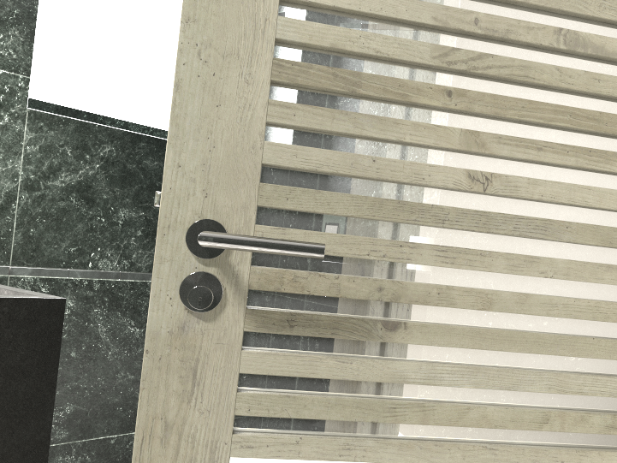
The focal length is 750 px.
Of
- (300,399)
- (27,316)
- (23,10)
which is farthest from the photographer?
(23,10)

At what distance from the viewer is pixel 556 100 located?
4.11 feet

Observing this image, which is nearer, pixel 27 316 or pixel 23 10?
pixel 27 316

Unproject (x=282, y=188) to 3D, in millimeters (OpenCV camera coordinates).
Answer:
(-38, -67, 1208)

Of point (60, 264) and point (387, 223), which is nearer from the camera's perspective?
point (387, 223)

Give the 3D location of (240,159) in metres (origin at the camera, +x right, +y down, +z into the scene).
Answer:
(-0.10, -0.11, 1.20)

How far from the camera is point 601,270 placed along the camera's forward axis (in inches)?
48.5

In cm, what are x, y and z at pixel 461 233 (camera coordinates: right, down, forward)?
(26, 0, 124)

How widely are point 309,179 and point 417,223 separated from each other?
19cm

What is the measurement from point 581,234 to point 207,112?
2.11 ft

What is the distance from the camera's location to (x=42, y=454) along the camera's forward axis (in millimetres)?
1816

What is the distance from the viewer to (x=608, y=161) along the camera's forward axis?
1.23 meters

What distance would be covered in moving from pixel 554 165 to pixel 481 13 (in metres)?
0.29

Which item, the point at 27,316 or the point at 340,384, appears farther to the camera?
the point at 27,316

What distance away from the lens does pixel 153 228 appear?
8.94 feet

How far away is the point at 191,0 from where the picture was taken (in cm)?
121

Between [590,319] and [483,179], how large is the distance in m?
0.31

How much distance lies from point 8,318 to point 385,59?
3.36 feet

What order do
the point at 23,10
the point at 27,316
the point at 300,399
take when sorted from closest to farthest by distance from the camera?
the point at 300,399 → the point at 27,316 → the point at 23,10

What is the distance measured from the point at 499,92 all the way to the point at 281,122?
37cm

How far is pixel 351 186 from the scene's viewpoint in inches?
48.5

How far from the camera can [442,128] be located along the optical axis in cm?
122

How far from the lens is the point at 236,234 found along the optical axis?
3.95ft
